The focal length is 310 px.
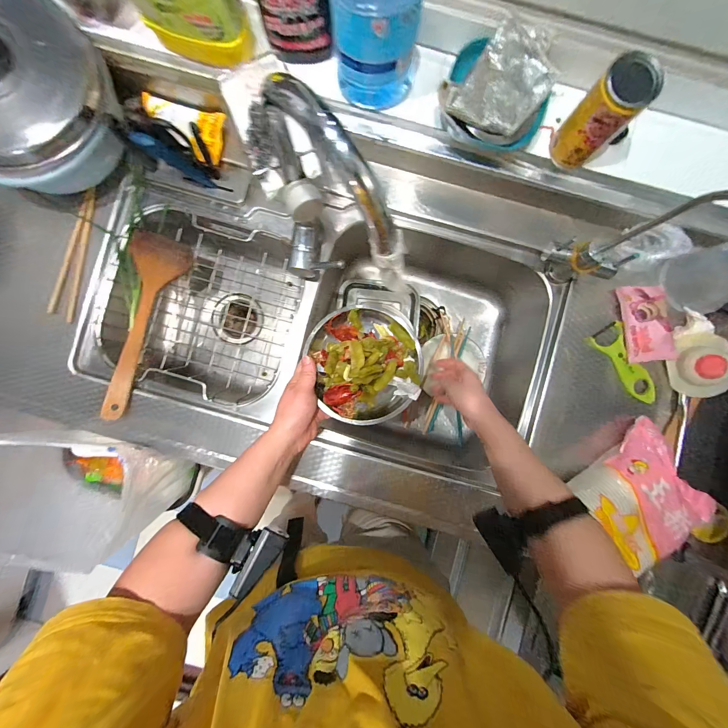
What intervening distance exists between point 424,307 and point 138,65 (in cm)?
65.5

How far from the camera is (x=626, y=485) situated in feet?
1.506

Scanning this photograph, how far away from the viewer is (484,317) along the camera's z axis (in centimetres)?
72.4

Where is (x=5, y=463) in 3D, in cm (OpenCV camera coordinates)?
(-54.2, 15.0, 46.4)

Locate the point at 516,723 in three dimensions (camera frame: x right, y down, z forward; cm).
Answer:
(10.2, 23.9, 20.4)

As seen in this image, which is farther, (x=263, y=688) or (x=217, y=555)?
(x=217, y=555)

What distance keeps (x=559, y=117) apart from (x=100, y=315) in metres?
0.819

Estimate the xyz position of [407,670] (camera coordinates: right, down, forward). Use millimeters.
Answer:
(35, 248, 248)

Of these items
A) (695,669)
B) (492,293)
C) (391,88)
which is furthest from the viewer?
(492,293)

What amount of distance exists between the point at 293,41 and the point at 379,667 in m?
0.742

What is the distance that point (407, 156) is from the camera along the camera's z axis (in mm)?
496

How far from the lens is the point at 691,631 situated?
0.247 meters

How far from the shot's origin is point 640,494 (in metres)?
0.453

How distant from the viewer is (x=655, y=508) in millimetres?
454

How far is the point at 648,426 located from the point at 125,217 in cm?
97.7

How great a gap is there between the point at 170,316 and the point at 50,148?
1.066ft

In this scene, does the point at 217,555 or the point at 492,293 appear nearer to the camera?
the point at 217,555

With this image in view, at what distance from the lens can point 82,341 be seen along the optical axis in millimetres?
539

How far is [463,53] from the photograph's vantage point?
43.4 cm

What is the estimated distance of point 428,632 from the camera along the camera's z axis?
279 mm

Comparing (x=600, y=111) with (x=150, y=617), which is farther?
(x=600, y=111)

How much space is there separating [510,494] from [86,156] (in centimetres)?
75.4

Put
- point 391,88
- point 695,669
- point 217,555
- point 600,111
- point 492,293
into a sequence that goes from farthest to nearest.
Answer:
point 492,293 → point 391,88 → point 600,111 → point 217,555 → point 695,669
